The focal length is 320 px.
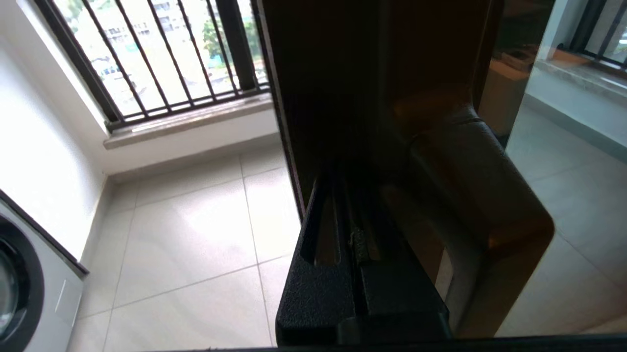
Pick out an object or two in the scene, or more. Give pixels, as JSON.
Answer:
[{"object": "bar handle", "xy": [490, 196]}]

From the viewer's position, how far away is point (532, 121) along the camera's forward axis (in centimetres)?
194.9

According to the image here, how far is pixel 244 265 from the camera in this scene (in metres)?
1.452

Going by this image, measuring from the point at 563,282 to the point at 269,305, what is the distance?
120.6 cm

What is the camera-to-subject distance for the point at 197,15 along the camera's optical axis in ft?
5.955

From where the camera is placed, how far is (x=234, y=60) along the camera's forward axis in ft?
6.656

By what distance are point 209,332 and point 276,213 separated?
2.158 ft

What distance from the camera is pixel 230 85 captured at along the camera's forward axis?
2131 millimetres

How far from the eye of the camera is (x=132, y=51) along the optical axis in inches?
69.91

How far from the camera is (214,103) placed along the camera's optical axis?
213.4 cm

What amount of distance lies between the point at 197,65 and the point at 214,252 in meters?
1.179

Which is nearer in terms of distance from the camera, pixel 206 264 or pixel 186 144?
pixel 206 264

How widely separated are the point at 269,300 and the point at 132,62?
152.8cm

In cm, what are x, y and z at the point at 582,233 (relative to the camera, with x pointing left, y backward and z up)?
(-123.6, -141.3, -26.4)

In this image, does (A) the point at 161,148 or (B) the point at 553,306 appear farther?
(A) the point at 161,148

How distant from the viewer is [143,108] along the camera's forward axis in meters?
1.962

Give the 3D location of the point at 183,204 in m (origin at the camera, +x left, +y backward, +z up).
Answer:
(0.733, -1.811, -0.163)

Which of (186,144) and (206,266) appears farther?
(186,144)
